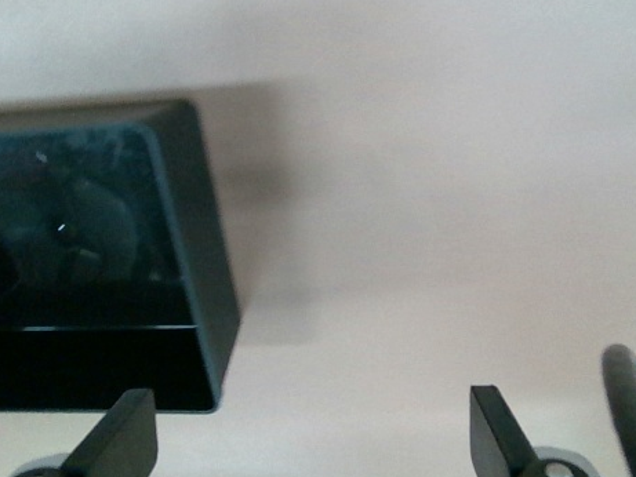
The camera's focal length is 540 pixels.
- Which way must you shift to be aligned with the black box at 66,277: left or right?
- Left
- How far is it, along the gripper's heading, from the fingertips to the black box at 66,277 in mm?
- 316 mm
